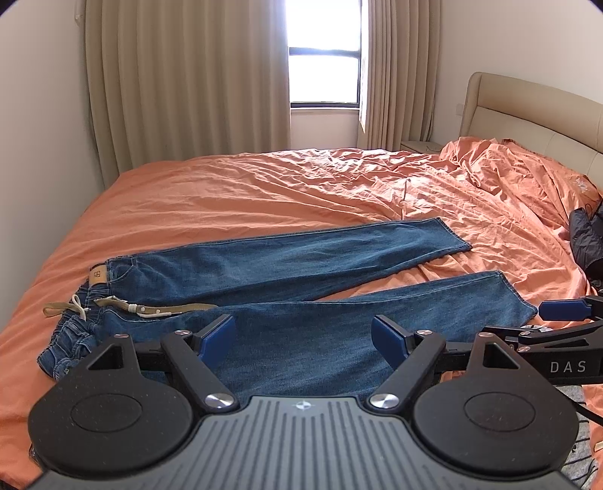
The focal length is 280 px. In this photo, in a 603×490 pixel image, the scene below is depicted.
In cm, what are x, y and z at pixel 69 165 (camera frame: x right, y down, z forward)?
(-141.2, -52.5, 121.3)

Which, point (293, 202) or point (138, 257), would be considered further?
point (293, 202)

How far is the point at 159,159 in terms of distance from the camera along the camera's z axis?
1714 mm

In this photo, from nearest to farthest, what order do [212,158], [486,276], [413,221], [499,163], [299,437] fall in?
[299,437] → [486,276] → [413,221] → [499,163] → [212,158]

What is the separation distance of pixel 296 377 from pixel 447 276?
417 mm

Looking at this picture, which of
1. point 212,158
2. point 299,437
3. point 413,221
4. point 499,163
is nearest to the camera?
point 299,437

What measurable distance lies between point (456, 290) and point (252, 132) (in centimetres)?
168.1

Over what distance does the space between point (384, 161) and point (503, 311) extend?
95.5cm

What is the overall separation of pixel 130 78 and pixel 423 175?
1874 mm

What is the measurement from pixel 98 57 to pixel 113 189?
49.09 inches

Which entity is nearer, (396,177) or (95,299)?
(95,299)

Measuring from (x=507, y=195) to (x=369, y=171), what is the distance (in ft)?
2.092

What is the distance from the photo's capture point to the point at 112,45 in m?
1.167

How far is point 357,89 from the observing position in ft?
6.470

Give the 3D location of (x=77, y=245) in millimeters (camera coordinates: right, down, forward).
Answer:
(-643, -17, 616)

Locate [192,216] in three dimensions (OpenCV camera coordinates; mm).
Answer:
(-316, -102, 771)

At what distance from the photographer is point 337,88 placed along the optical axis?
1950mm

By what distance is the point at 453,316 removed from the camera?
0.471 m

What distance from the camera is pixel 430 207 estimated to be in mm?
857

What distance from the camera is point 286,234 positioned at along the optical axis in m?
0.705

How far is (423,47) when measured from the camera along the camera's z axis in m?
1.597

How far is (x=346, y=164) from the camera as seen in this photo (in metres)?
1.188
